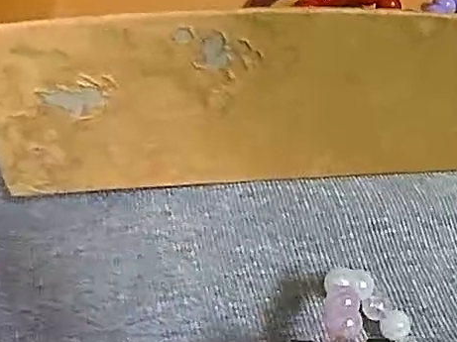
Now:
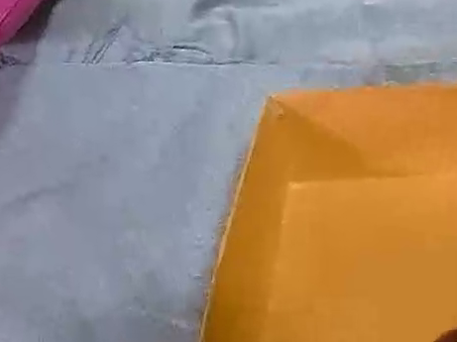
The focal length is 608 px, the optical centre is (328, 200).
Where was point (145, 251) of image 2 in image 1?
out of view
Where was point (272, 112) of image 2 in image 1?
out of view
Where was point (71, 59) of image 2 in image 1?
out of view
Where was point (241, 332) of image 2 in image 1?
out of view
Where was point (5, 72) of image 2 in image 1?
out of view
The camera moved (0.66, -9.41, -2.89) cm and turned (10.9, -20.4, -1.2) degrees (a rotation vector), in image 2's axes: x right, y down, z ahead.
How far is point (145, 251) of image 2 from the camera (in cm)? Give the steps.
Match in image 1: out of view, so can't triangulate
Depth ≈ 32.7 cm
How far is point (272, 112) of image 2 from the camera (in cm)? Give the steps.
Match in image 1: out of view, so can't triangulate
Depth ≈ 30.6 cm
